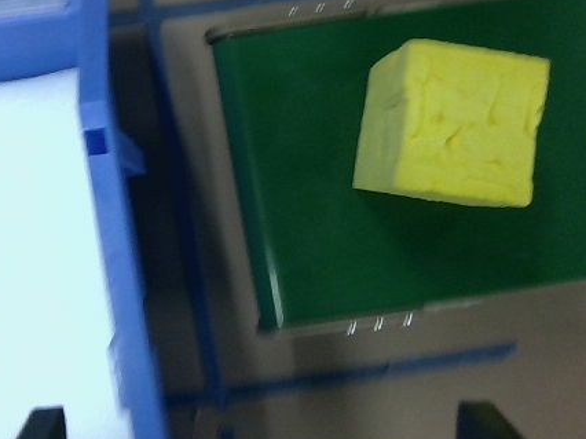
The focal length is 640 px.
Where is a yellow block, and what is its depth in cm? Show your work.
Location: (451, 123)
Edges: (364, 110), (536, 136)
Size in the image = sqrt((536 - 364)^2 + (136 - 110)^2) = 174 px
Physical size ≈ 7.7 cm
Distance from the camera = focal length * physical size / size in the image = 640 * 7.7 / 174 = 28.3 cm
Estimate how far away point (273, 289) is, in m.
0.315
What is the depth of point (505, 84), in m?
0.270
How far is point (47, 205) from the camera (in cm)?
35.7
